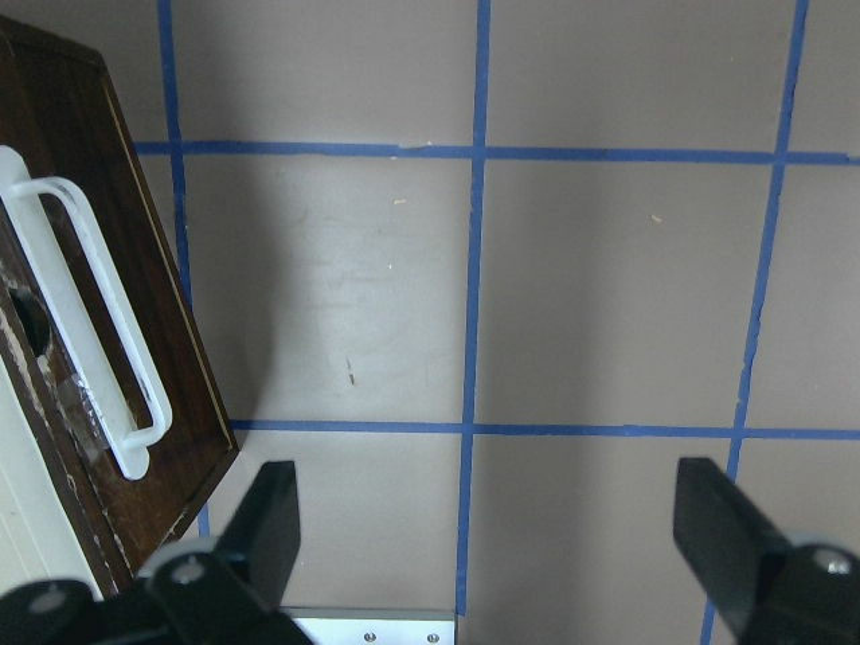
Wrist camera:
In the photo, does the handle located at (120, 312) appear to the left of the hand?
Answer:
yes
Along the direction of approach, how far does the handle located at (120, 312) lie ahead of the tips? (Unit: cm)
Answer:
19.5
